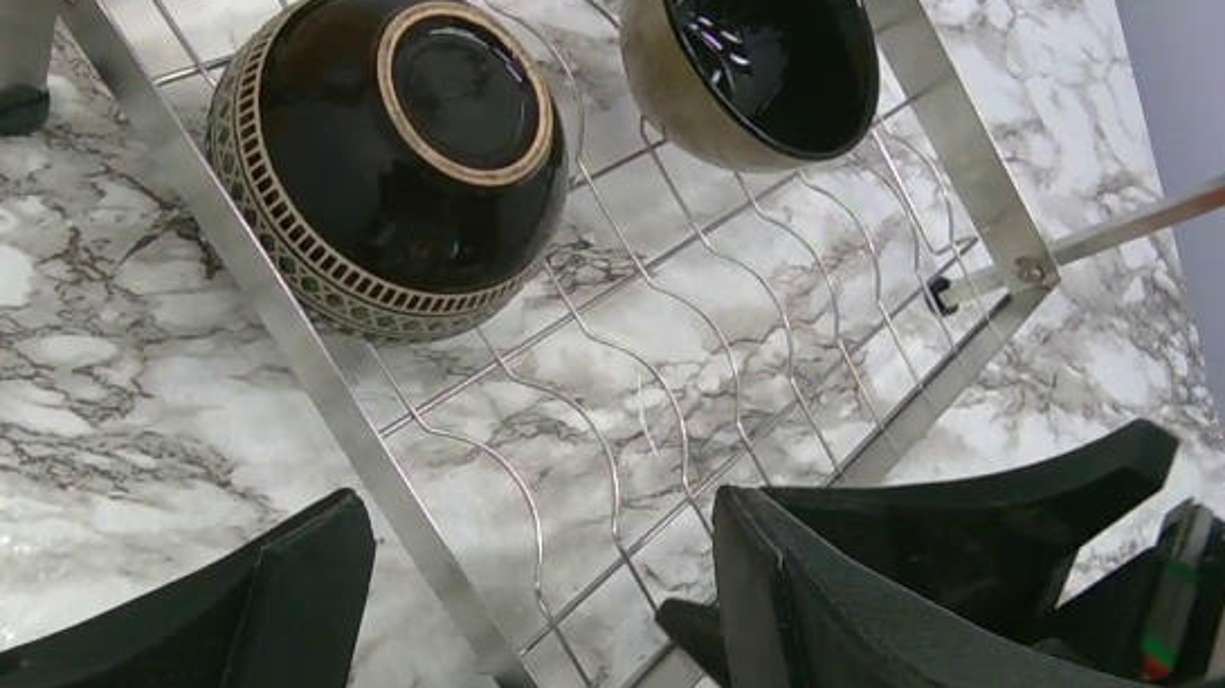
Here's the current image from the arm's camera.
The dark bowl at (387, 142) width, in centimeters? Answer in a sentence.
That'd be about 9.1 centimetres.
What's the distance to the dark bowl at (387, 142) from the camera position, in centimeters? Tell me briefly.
22.7 centimetres, roughly.
